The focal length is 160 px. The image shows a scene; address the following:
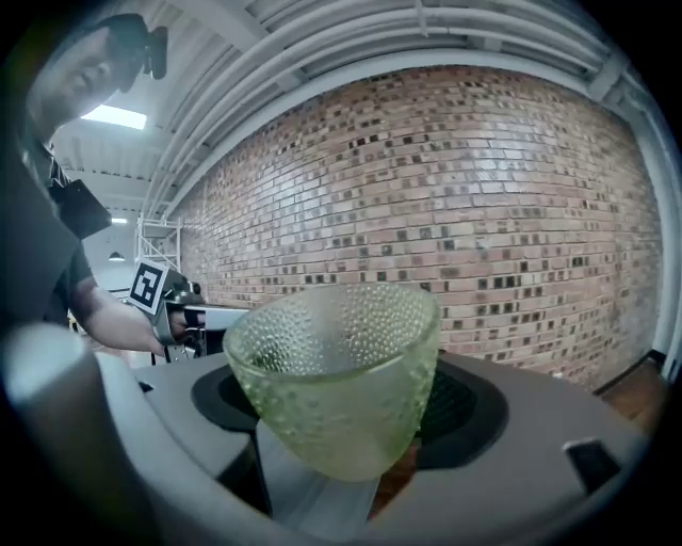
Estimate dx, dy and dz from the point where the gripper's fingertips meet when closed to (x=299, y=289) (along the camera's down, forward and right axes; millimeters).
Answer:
(67, 823, -241)

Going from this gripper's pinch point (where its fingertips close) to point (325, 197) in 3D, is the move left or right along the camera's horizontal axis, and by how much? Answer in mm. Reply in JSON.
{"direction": "left", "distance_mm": 82}

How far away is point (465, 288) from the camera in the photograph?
1.984 ft

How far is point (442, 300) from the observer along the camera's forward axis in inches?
25.38

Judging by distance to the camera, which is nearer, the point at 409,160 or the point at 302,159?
the point at 409,160

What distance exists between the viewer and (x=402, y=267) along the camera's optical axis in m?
0.708

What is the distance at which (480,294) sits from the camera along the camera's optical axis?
22.76 inches

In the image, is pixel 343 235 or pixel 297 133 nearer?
pixel 343 235

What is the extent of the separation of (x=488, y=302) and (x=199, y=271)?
8.104 feet

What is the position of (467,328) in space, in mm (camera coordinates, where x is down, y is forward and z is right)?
(275, 603, 577)

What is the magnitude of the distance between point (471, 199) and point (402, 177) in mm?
336

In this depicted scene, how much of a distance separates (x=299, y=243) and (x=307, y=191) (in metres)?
0.313

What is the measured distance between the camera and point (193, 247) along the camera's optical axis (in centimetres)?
155.3

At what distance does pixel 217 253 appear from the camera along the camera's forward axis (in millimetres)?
1288

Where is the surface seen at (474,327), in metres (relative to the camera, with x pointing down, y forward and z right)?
(0.270, 0.589, 0.611)

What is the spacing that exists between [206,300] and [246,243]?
3.350 ft

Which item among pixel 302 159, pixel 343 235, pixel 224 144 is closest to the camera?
pixel 343 235

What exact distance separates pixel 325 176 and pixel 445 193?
62.9 cm

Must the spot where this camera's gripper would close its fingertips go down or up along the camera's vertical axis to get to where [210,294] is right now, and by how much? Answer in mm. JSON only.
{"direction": "down", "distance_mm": 216}

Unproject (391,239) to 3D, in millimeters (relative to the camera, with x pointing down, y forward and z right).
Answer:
(-139, 719, 231)

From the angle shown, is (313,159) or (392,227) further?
(313,159)

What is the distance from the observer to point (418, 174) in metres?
0.648

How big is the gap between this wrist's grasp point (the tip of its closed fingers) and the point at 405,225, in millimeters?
703

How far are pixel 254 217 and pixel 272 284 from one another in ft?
1.696

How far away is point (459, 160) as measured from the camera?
565mm

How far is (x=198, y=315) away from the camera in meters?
0.172

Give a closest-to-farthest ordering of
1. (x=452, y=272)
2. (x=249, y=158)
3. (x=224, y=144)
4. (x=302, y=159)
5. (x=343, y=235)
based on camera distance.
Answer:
(x=452, y=272) < (x=343, y=235) < (x=302, y=159) < (x=249, y=158) < (x=224, y=144)
